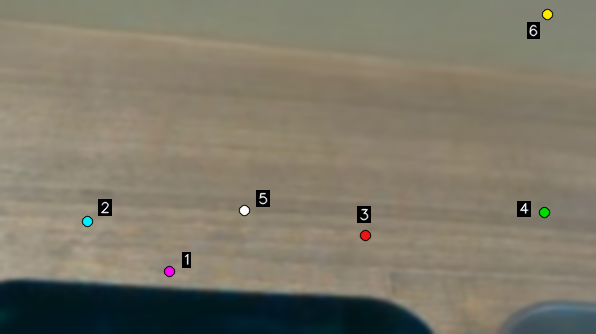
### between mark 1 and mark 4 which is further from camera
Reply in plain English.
That would be mark 4.

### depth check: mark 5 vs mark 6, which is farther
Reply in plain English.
Mark 6 is farther.

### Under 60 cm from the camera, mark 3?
Yes.

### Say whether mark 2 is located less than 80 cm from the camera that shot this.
Yes.

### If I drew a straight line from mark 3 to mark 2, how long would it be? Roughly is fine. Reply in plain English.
I'd say 15 cm.

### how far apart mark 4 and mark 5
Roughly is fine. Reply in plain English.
Somewhere around 18 cm.

